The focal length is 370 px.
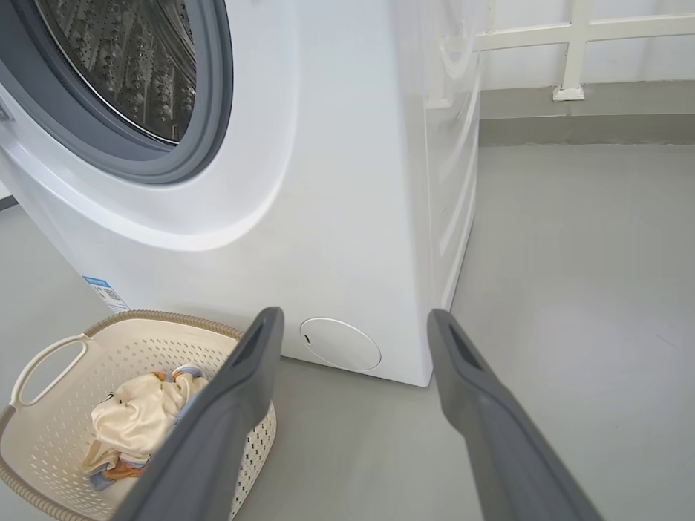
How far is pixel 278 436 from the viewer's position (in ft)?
1.420

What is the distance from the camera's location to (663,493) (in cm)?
31.7

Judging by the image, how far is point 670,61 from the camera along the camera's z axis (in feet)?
2.593

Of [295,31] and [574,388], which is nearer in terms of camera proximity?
[295,31]

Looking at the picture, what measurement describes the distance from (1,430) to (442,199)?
0.508 metres

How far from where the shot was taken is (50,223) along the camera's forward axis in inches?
19.20

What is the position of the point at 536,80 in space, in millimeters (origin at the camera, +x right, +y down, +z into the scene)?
(455, -434, 878)

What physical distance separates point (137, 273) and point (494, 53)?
2.949 ft

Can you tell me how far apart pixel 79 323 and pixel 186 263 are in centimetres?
40.0

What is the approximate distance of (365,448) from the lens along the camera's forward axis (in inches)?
15.86

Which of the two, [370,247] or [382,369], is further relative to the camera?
[382,369]

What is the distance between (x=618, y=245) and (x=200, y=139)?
1.974 feet

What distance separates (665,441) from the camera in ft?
1.144

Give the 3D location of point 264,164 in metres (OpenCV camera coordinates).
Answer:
(-0.069, -0.080, 0.303)

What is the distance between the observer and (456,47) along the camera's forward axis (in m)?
0.333

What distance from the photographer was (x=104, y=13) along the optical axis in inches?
18.48

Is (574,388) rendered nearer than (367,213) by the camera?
No

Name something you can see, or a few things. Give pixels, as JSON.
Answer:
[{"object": "steel drum", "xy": [123, 59]}]
